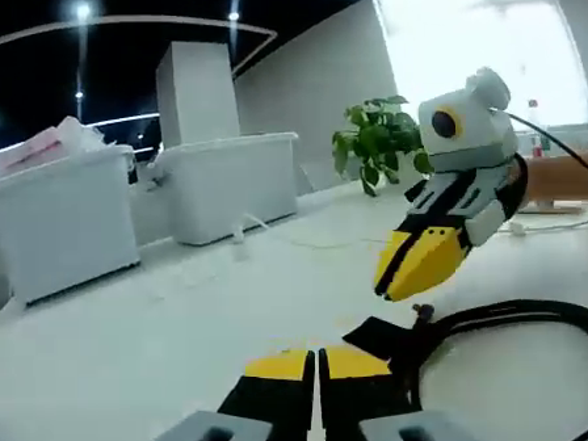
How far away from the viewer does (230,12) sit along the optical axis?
244.5 centimetres

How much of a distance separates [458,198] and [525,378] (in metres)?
0.148

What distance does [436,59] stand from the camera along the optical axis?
1929 mm

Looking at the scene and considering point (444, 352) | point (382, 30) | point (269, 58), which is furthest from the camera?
point (269, 58)

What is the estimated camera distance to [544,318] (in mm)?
129

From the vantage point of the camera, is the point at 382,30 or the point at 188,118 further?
the point at 188,118

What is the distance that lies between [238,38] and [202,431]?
4.013 metres

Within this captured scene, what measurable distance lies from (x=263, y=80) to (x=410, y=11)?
94.27 inches

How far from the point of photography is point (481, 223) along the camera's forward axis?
149 mm

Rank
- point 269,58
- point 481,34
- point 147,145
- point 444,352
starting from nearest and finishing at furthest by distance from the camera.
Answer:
1. point 444,352
2. point 481,34
3. point 269,58
4. point 147,145

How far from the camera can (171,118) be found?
2.740 m

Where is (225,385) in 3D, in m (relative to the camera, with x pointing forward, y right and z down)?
(0.170, -0.052, 0.119)

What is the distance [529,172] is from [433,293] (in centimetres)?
15.4

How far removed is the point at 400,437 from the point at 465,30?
269.9 centimetres

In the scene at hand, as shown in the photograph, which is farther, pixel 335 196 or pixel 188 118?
pixel 188 118

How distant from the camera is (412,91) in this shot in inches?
87.27

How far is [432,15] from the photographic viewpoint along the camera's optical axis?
1.767 metres

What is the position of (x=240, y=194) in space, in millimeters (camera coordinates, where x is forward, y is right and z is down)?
(709, -138, -66)

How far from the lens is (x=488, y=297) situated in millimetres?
189

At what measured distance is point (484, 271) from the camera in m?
0.232

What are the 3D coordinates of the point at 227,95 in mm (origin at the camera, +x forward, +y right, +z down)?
(2946, -800, -1454)

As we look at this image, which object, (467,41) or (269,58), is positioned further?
(269,58)

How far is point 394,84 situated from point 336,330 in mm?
2667
